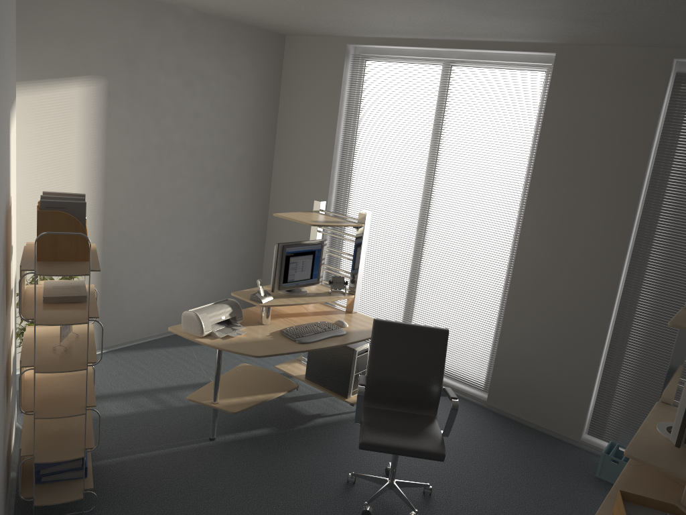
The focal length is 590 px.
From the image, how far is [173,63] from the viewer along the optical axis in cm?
512

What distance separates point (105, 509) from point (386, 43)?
14.0ft

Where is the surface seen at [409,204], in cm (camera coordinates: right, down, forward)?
(61, -48, 545)

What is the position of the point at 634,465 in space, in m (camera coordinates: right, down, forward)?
(1.49, 1.07, 3.05)

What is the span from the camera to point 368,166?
230 inches

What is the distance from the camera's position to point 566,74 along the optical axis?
4435 millimetres

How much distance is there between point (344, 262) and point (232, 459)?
2.55 m

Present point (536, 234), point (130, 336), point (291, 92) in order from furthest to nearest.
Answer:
point (291, 92) → point (130, 336) → point (536, 234)

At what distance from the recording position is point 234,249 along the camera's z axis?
20.4 feet

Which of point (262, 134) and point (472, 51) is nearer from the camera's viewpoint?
point (472, 51)

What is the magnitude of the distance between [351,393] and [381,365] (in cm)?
99

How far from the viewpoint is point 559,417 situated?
4752mm

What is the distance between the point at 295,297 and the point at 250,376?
0.69m

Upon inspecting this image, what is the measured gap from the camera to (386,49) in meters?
5.52

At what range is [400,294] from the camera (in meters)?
5.63

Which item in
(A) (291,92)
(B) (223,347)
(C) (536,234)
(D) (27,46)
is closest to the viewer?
(B) (223,347)

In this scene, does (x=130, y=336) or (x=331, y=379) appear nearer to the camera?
(x=331, y=379)

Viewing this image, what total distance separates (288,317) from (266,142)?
2385 millimetres

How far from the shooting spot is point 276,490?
12.0 feet

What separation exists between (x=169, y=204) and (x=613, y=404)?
4097 mm

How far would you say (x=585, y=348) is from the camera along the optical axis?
180 inches

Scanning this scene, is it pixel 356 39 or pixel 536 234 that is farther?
pixel 356 39

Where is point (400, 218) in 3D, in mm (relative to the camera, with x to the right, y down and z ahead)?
(554, -368, 5676)
